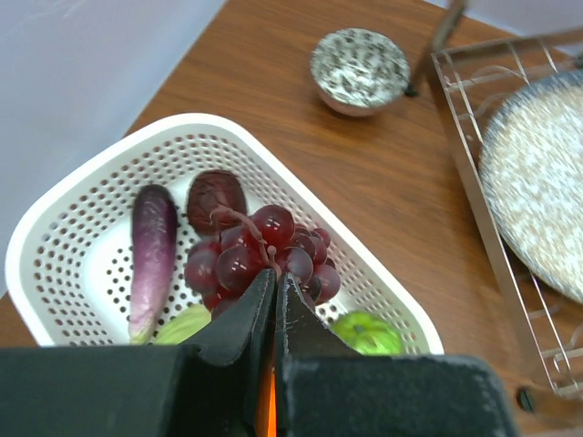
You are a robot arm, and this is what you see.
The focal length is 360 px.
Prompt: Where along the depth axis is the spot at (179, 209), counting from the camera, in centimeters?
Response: About 39.4 cm from the camera.

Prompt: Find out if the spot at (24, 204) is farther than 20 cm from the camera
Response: Yes

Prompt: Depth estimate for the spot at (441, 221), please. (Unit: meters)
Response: Somewhere near 0.410 m.

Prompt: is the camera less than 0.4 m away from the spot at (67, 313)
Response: Yes

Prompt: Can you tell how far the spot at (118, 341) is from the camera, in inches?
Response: Looks like 13.4 in.

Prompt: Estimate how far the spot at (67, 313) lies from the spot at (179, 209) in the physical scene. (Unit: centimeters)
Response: It comes to 14.5 cm.

